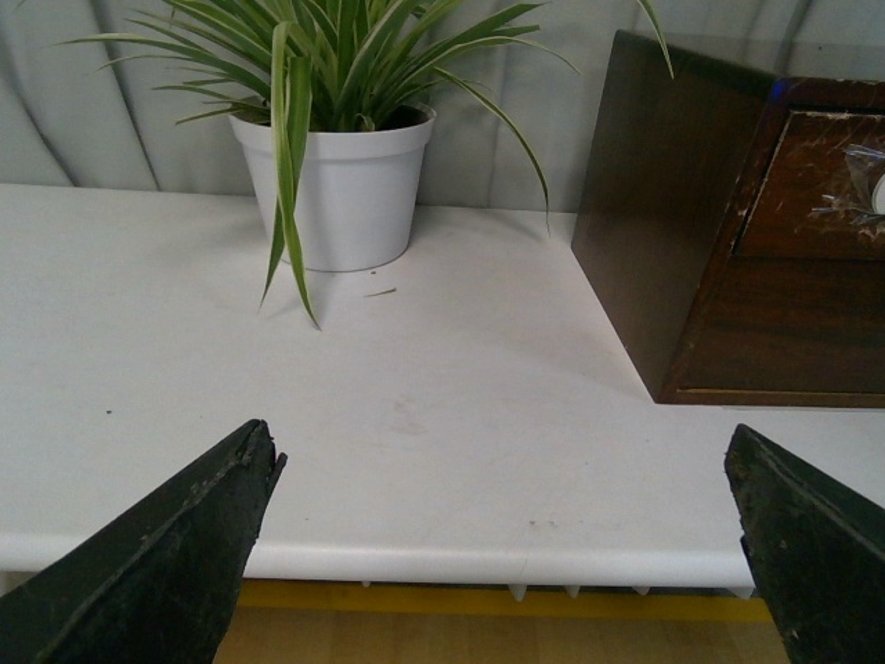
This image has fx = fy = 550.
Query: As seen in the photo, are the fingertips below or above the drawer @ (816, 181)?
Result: below
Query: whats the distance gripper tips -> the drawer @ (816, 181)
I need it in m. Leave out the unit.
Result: 0.287
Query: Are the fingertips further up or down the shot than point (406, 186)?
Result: down
